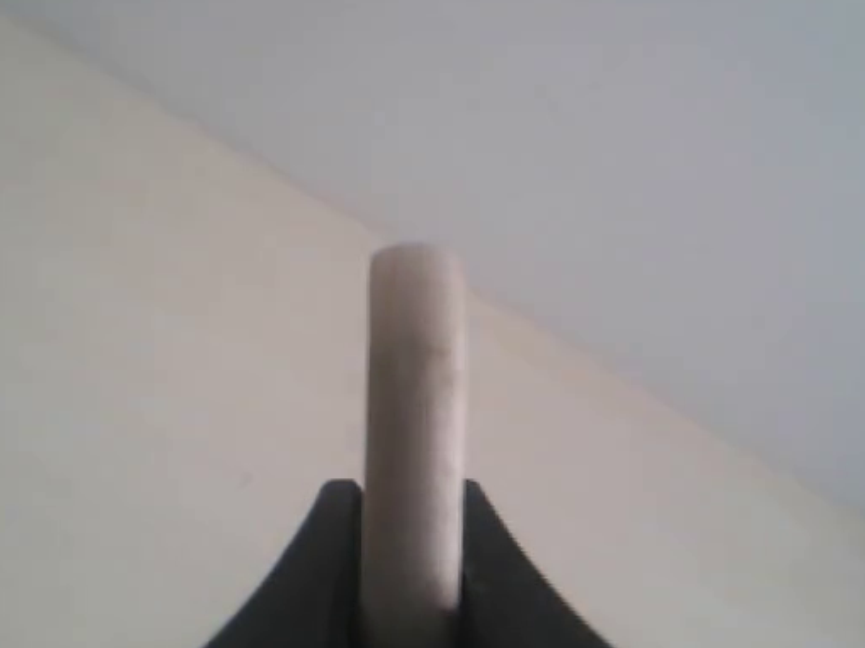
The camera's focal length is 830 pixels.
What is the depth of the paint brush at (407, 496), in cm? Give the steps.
Physical size ≈ 1.1 cm
Edge pixels: (362, 496), (463, 498)
Apparent size = √((463 − 362)² + (498 − 496)²) = 101 px
Depth = focal length × physical size ÷ apparent size = 830 × 1.1 ÷ 101 = 9.0 cm
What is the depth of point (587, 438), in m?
0.630
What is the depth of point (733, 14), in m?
0.448
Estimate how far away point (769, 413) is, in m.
0.679
